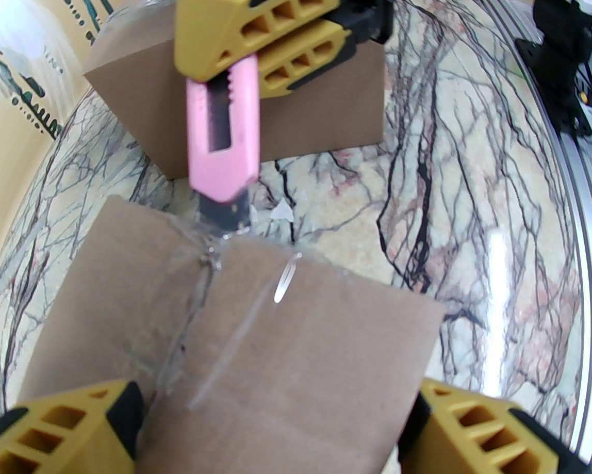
### Length of the straight line joining the point at 252,277 and the pink utility knife at 223,133? (in centimetres)
5.2 centimetres

### Let me know the depth of the pink utility knife at 223,133. (in centimetres)
11.4 centimetres

### closer one? the point at 252,277 / the point at 496,275
the point at 252,277

